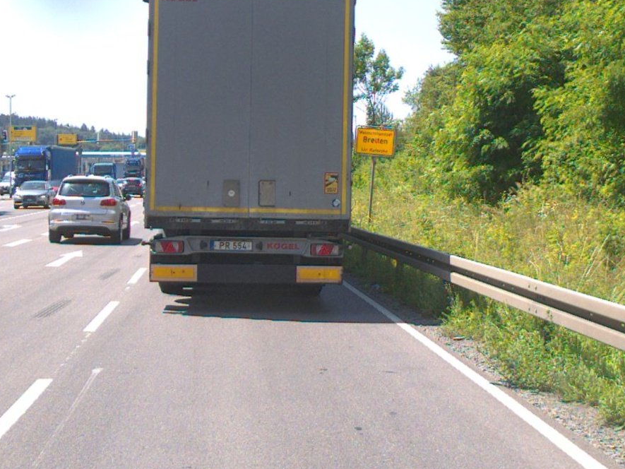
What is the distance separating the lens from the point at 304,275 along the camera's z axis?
45.8ft

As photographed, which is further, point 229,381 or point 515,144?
point 515,144

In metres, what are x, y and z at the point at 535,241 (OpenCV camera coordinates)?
(3.93, 0.12, 20.27)

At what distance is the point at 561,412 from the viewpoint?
8292 millimetres

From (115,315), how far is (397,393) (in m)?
5.59

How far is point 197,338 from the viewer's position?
458 inches

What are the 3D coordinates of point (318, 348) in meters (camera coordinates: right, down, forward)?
(0.05, 1.04, 11.03)

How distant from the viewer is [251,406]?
8.11 metres

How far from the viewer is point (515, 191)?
28222 mm

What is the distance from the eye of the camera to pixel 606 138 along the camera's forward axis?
23.1 m

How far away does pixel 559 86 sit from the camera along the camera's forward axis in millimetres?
28589

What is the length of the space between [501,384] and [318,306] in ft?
17.3

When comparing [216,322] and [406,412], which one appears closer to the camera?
[406,412]

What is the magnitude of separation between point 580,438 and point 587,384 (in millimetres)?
1525

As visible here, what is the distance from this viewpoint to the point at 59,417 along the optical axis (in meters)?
7.58

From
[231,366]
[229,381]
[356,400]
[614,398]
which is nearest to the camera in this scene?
[614,398]

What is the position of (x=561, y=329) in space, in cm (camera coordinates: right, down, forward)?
(196, 71, 910)

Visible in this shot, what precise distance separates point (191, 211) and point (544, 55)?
1726 cm

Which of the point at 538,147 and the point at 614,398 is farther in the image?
the point at 538,147

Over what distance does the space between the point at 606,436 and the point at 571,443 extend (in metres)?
0.46

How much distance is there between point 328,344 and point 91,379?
119 inches

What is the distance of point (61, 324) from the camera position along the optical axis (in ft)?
41.3

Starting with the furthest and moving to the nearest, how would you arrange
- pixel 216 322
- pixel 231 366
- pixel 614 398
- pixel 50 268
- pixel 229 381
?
pixel 50 268, pixel 216 322, pixel 231 366, pixel 229 381, pixel 614 398
